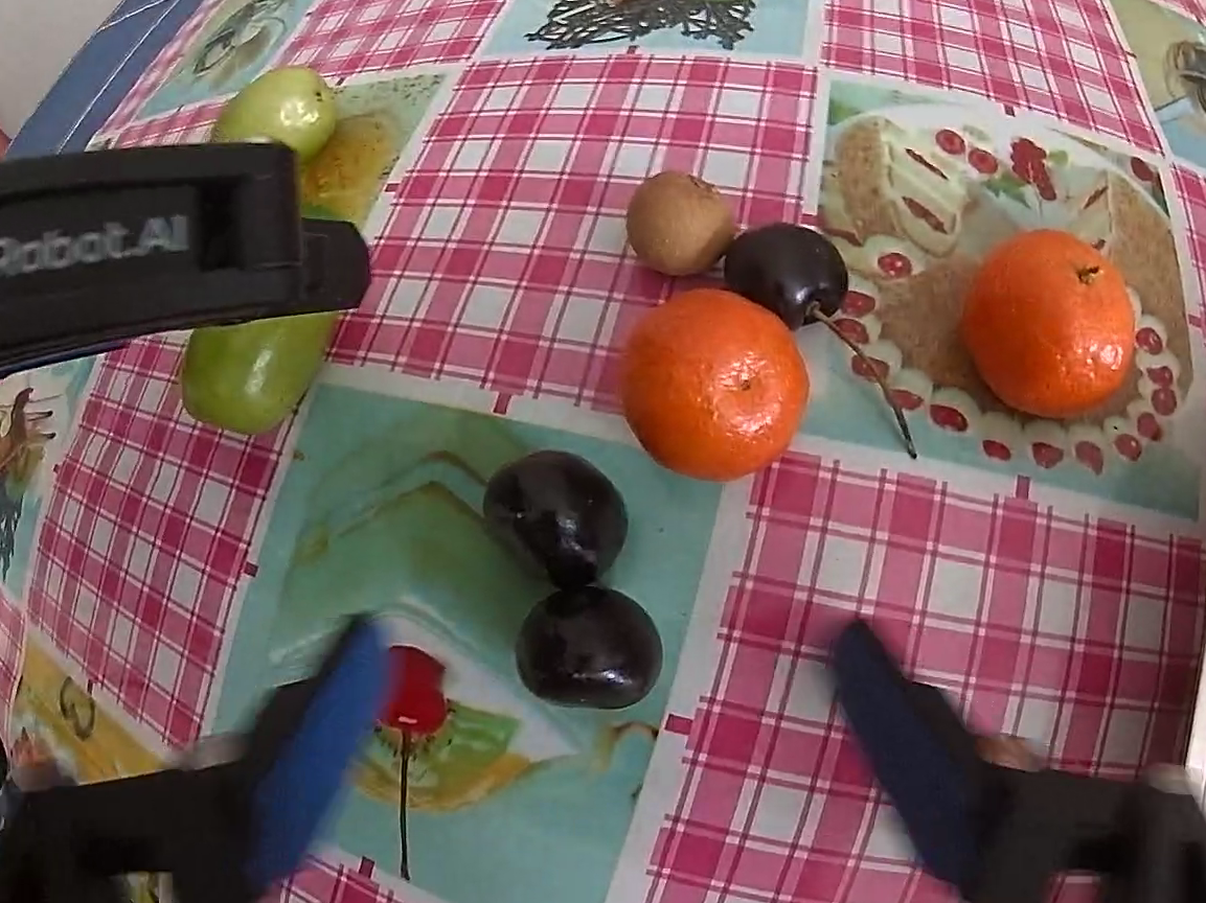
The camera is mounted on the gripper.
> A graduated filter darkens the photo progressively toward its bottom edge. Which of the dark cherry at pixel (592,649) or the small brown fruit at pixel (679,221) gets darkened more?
The dark cherry.
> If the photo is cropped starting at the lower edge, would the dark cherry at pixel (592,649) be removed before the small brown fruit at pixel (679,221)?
Yes.
